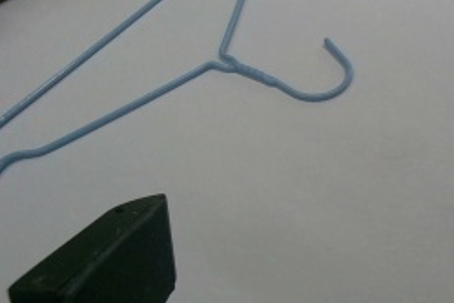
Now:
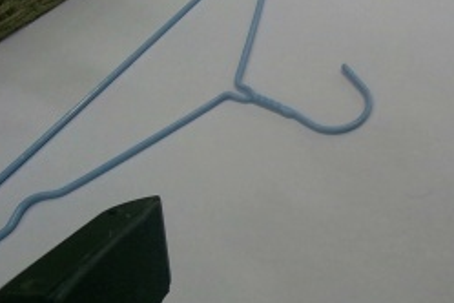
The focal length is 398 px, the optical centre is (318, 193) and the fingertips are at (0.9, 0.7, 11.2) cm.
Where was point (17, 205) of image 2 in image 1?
out of view
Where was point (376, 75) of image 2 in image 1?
[357, 49]
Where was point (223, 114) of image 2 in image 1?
[206, 82]
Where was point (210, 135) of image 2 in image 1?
[193, 102]
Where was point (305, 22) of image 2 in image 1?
[290, 1]
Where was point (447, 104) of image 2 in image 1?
[425, 76]
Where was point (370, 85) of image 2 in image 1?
[351, 57]
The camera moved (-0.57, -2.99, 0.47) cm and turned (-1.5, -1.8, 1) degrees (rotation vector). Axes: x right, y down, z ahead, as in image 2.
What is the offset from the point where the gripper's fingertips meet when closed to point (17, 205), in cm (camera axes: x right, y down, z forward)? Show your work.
Same point in image 1: out of view, so can't triangulate
Depth ≈ 25.5 cm
Right of the camera ≈ -19.5 cm
Down from the camera ≈ 0.8 cm
From the fingertips = (right, down, depth) - fingertips = (-19.5, 0.8, 25.5) - (0.9, 0.7, 11.2) = (-20.4, 0.1, 14.3) cm
Between the fingers? no
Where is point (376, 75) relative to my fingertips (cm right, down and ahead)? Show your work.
Same point in image 1: (357, 49)
Lens distortion: small
Without the rotation = (357, 49) rotated by (1.5, 1.8, -1) degrees = (367, 36)
Parallax in y = 36 - 75 = -39 px
Pixels from centre = 36 - 193 = -157 px
Depth = (focal length * move down - pixels from centre * move ahead) / parallax = (398 * (-2.99) - (-157) * 0.47) / (-39) = (-1190.02 - (-73.79)) / (-39) = -1116.23 / (-39) = 28.6 cm
Right of the camera = (x - centre x) * depth / focal length = (376 - 318) * 28.6 / 398 = 4.2 cm
Down from the camera = (y - centre y) * depth / focal length = (75 - 193) * 28.6 / 398 = -8.5 cm
From the fingertips = (right, down, depth) - fingertips = (4.2, -8.5, 28.6) - (0.9, 0.7, 11.2) = (3.3, -9.2, 17.4) cm
Between the fingers? no
